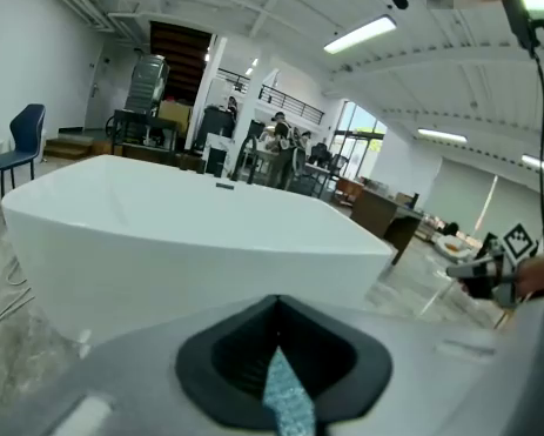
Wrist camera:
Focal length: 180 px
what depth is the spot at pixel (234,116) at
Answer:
338.9 cm.
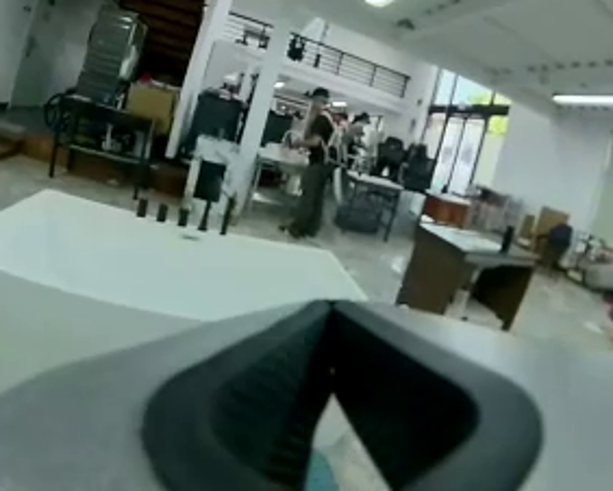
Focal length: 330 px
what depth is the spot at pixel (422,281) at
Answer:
216.7 cm.
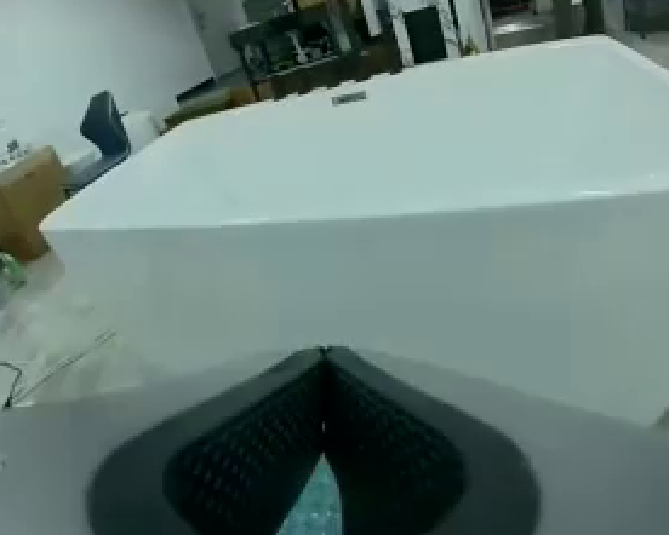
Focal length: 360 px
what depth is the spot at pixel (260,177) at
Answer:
118.0 cm.
